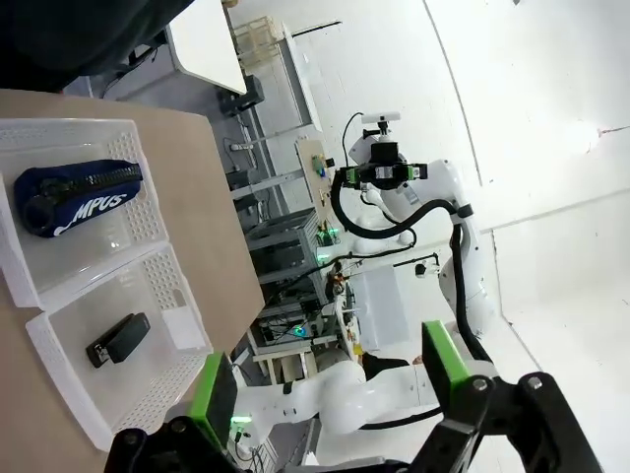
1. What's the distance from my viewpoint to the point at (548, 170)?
around 3.26 m
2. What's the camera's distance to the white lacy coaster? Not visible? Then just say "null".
null
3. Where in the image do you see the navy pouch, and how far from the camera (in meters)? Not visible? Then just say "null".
(76, 195), 0.37 m
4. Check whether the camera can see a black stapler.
yes
